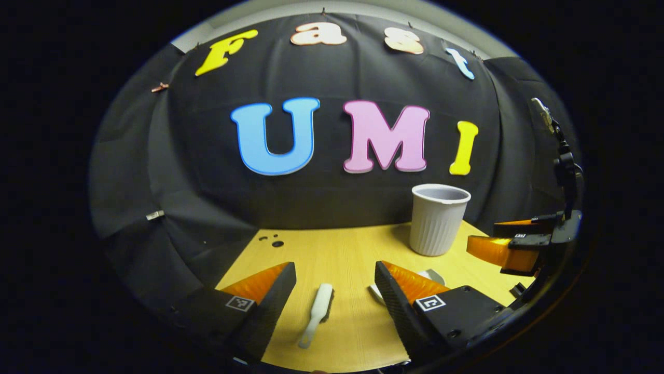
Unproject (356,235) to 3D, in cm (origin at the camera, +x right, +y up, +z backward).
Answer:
(11.6, -23.8, -74.1)

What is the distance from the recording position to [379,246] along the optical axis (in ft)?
2.062

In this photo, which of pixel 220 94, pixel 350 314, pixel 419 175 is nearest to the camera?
pixel 350 314

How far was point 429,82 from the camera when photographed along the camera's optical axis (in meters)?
0.461

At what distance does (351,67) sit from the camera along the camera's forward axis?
0.451 meters

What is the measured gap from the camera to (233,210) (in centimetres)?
68.8

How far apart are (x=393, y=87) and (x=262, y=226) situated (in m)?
0.908

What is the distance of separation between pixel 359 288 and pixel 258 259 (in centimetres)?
39.7

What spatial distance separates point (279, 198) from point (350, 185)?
1.014 ft

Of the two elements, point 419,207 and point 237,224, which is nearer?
point 419,207

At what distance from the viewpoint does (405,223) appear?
0.797 metres

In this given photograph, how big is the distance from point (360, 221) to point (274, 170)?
1.519 feet

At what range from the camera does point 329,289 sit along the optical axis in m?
0.374

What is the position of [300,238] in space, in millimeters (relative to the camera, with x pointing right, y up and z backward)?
(-144, -255, -729)

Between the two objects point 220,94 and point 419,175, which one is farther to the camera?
point 419,175

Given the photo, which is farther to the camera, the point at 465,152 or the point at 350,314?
the point at 465,152

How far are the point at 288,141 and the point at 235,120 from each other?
0.242 m

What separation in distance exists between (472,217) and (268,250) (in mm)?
1161

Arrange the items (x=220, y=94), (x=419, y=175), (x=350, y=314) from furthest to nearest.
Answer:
(x=419, y=175)
(x=220, y=94)
(x=350, y=314)

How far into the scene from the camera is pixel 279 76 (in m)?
0.462

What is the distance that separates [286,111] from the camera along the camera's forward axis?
20.88 inches

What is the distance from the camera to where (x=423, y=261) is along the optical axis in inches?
19.12

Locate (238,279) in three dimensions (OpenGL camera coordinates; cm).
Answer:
(-31.8, -34.8, -42.4)
